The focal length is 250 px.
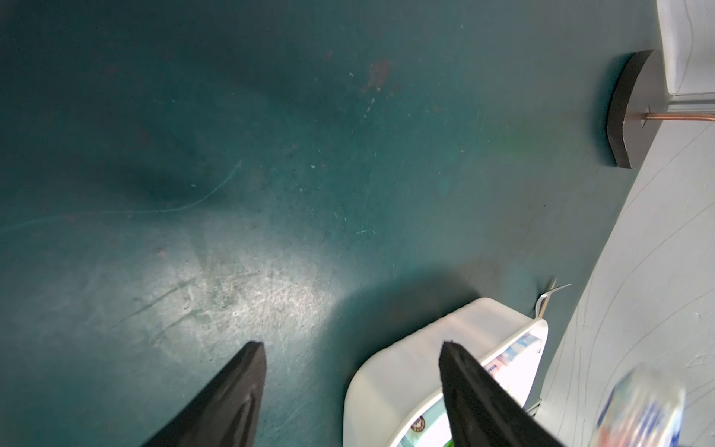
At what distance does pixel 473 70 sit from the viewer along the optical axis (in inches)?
7.66

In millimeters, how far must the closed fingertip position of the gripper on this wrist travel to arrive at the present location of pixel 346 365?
137

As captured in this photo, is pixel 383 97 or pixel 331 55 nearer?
pixel 331 55

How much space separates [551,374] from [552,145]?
1.996 feet

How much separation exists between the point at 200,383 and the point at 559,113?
1.332 feet

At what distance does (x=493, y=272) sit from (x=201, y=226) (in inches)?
12.36

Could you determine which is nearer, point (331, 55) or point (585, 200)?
point (331, 55)

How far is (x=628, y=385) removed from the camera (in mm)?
523

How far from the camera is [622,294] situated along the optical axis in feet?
1.734

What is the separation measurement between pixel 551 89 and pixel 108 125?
1.165 ft

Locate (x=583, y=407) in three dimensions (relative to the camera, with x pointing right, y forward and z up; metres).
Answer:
(0.531, 0.578, -0.413)

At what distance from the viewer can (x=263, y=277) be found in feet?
0.498

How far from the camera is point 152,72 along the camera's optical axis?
10.1 cm

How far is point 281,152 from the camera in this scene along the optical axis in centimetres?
13.7

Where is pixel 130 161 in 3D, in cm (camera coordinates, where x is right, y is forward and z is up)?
(-9.5, 10.6, 2.2)

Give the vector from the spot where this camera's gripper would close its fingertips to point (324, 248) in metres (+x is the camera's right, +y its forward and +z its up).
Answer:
(-0.020, 0.074, 0.031)

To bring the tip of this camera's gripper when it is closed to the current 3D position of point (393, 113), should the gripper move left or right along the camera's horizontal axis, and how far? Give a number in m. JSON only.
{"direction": "right", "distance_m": 0.026}

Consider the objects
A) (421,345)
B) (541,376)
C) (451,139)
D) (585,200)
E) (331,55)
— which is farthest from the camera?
(541,376)

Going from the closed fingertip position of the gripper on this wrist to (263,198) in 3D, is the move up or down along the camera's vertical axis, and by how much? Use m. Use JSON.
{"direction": "up", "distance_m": 0.060}

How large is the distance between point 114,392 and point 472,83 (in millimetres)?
291

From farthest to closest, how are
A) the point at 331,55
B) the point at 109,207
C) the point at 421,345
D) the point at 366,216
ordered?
1. the point at 421,345
2. the point at 366,216
3. the point at 331,55
4. the point at 109,207

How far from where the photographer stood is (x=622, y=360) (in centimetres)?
53.0

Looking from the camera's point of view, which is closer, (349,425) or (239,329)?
(239,329)

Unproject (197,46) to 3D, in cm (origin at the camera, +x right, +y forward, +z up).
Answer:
(-6.7, 10.6, 6.8)

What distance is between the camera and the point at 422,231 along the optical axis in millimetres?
216

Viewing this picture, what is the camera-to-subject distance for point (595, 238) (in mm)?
498

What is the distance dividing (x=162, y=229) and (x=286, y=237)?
6.0cm
